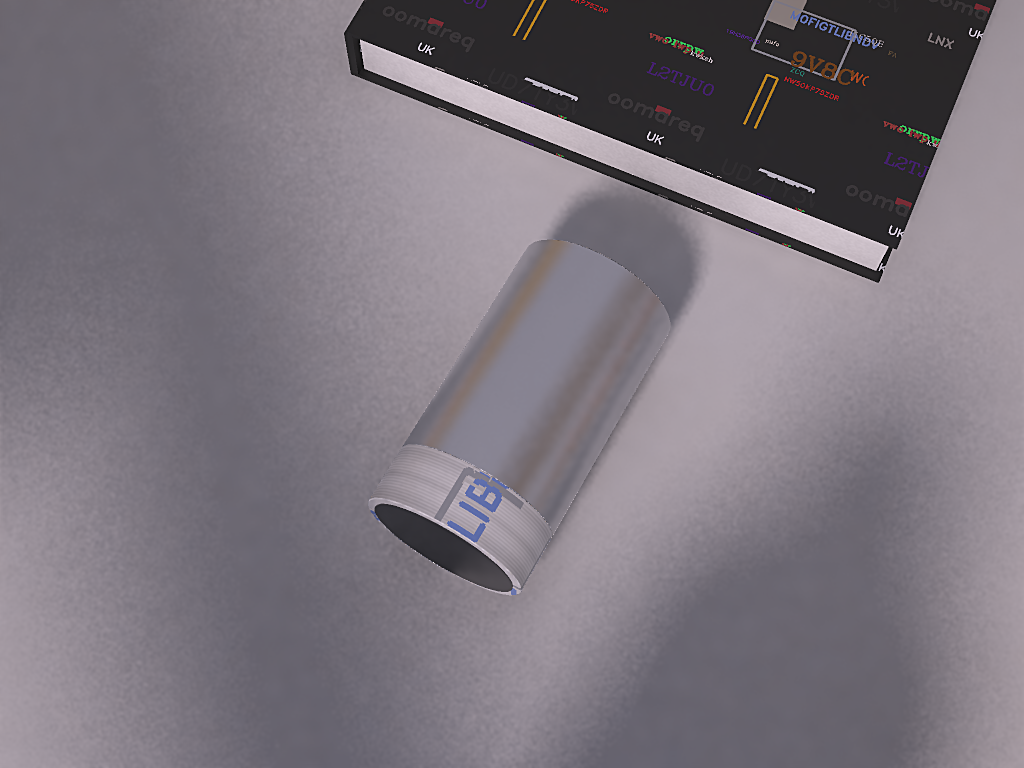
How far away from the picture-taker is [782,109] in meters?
0.303

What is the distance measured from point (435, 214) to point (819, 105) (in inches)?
3.34

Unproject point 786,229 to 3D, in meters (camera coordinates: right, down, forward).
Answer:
(0.059, -0.033, 0.307)

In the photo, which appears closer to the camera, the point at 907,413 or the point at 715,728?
the point at 715,728

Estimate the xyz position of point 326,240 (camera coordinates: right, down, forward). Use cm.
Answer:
(-4.0, -3.1, 31.0)

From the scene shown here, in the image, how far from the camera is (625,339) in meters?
0.270

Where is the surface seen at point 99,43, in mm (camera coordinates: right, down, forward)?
(-94, -78, 328)

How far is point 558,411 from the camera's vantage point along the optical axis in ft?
0.858

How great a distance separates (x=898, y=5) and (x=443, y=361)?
4.98 inches

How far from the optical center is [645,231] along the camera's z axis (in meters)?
0.311

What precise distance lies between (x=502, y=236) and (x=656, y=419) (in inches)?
2.08

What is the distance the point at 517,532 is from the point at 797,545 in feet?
0.205

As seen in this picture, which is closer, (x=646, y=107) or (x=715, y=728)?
(x=715, y=728)

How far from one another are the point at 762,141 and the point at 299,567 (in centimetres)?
12.9

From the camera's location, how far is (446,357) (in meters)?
0.299

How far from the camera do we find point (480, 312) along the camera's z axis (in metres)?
0.303

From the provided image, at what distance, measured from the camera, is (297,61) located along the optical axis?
12.87 inches

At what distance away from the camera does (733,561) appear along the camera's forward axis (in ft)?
0.928

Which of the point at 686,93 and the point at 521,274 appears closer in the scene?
the point at 521,274

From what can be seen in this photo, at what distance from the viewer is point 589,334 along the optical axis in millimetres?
266

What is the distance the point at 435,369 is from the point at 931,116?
4.62 inches
